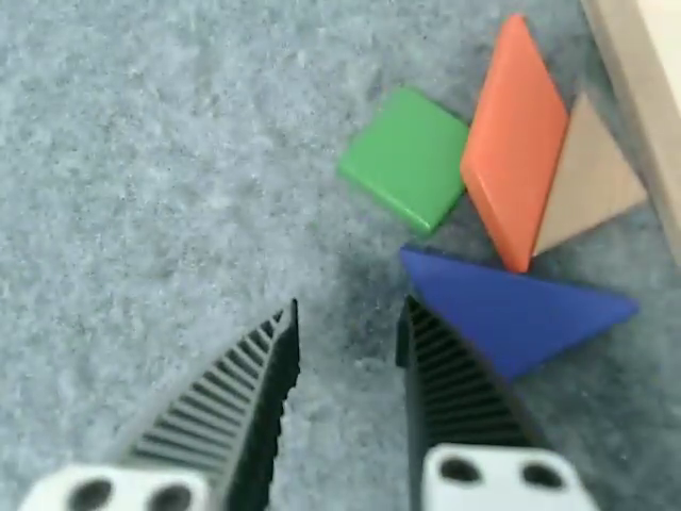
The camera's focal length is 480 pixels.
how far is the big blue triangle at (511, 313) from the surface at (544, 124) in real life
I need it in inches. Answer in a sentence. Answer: In the real scene, the surface at (544, 124) and the big blue triangle at (511, 313) are separated by 1.9 inches, point to point.
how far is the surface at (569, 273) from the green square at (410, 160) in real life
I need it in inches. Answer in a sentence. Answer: In the real scene, the green square at (410, 160) and the surface at (569, 273) are separated by 2.1 inches, point to point.
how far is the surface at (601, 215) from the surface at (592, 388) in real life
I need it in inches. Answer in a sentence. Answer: In the real scene, the surface at (592, 388) and the surface at (601, 215) are separated by 1.7 inches, point to point.
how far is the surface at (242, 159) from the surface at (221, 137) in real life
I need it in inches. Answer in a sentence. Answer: In the real scene, the surface at (221, 137) and the surface at (242, 159) are separated by 0.4 inches, point to point.
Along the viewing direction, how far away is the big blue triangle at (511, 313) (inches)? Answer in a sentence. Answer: From the lens, the big blue triangle at (511, 313) is about 4.8 inches away.
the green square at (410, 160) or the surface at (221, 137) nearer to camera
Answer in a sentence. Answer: Out of the green square at (410, 160) and the surface at (221, 137), closest to the camera is the green square at (410, 160).
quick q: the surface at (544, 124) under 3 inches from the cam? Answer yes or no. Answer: no
